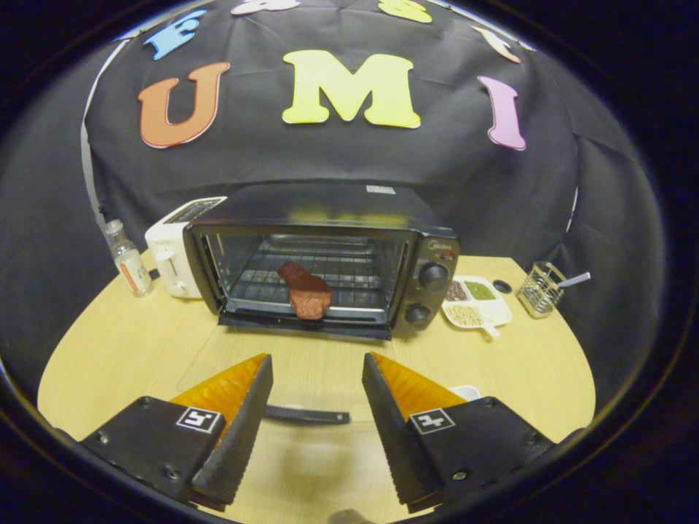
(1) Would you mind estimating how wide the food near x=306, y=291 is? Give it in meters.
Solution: That'd be about 0.059 m.
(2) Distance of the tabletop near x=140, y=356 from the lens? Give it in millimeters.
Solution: I'd estimate 262 mm.
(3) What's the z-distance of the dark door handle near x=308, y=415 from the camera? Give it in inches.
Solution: Approximately 7.7 in.
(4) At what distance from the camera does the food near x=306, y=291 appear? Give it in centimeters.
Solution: The camera is 32.7 cm from the food near x=306, y=291.
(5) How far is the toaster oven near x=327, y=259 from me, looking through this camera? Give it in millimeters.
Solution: I'd say 448 mm.
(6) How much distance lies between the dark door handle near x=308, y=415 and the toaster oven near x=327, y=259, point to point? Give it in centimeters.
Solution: Looks like 31.9 cm.
